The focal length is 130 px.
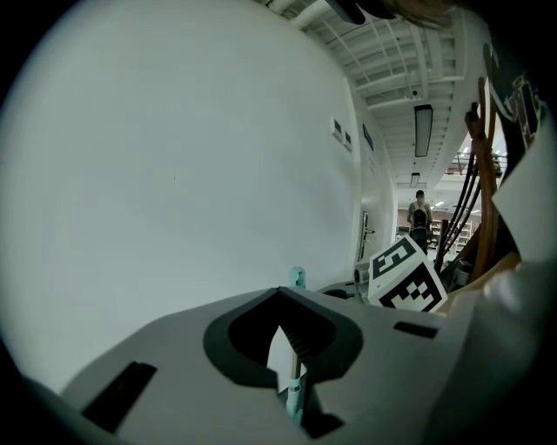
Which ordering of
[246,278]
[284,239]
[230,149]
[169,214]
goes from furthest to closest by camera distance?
[284,239] → [246,278] → [230,149] → [169,214]

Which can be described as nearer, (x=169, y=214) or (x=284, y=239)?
(x=169, y=214)

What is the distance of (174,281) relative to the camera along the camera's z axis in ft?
0.584

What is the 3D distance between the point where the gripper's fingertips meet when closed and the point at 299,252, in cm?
27.6

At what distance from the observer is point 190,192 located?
190 mm

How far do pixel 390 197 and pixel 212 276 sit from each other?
288.2 cm

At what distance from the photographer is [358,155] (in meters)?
0.627

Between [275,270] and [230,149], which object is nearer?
[230,149]

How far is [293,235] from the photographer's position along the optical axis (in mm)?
357

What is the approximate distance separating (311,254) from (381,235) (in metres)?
1.530

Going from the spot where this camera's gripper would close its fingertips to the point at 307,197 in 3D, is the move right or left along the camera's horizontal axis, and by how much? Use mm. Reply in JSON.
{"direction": "right", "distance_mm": 78}

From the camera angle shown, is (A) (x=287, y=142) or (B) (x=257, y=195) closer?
(B) (x=257, y=195)

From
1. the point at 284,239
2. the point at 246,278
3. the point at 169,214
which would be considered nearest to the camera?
the point at 169,214

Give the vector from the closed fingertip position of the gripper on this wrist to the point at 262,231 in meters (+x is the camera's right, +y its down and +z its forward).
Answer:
(-0.045, -0.034, 0.180)

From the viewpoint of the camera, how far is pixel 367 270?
0.149 metres

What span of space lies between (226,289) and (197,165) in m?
0.244

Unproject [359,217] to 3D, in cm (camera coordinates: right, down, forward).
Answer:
(44.5, -2.9, 65.6)

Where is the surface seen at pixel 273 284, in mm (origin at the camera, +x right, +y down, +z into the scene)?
(-14, 162, 323)

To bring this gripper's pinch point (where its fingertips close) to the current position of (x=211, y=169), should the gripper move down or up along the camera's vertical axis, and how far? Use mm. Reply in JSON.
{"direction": "up", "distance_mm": 150}

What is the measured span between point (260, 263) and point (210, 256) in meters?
0.115

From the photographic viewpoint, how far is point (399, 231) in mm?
3972

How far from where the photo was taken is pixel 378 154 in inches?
45.07

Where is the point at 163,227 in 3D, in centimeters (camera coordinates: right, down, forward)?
(-18.1, 0.7, 16.6)

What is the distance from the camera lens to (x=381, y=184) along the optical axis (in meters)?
1.248

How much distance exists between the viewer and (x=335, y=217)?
51.4cm

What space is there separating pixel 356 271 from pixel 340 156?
54.2 cm

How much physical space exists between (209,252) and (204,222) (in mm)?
56
